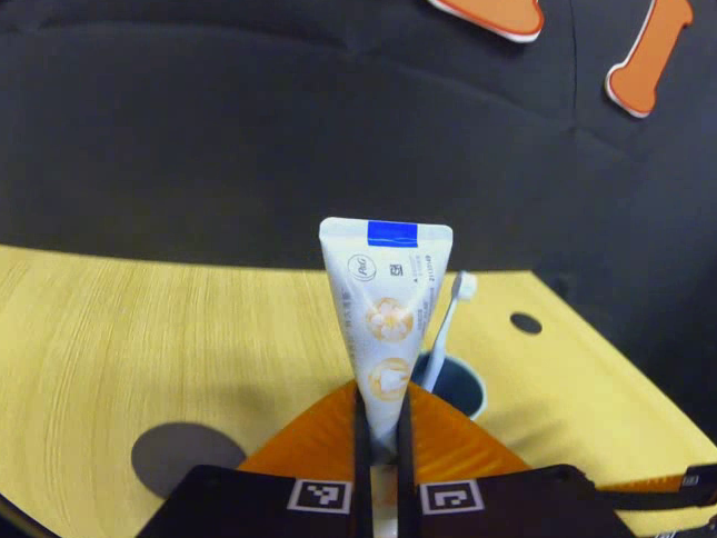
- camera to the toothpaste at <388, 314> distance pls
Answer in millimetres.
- 104mm
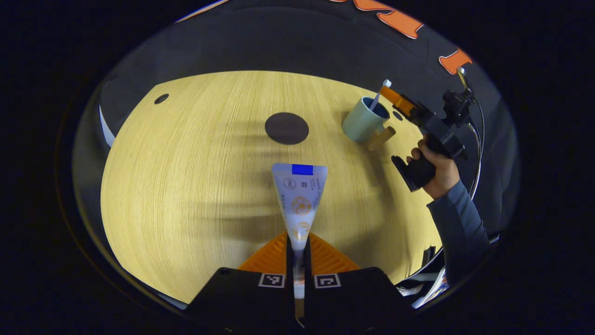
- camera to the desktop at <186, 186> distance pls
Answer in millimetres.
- 218mm
